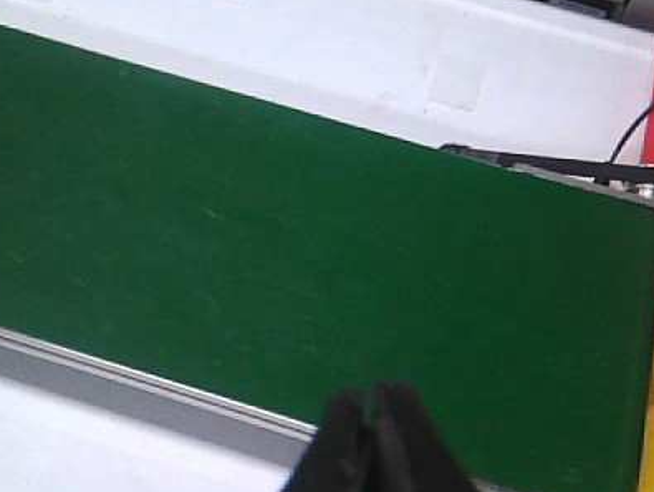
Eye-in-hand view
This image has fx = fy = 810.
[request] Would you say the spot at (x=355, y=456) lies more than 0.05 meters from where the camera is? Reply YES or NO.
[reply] YES
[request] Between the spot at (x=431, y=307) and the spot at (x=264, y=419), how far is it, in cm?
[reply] roughly 8.4 centimeters
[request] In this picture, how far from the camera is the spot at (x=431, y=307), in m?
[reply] roughly 0.346 meters
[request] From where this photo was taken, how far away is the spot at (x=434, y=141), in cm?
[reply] roughly 47.5 centimeters
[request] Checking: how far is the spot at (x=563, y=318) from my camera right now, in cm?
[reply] roughly 34.4 centimeters
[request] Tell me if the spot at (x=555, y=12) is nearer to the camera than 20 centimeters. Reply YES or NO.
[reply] NO
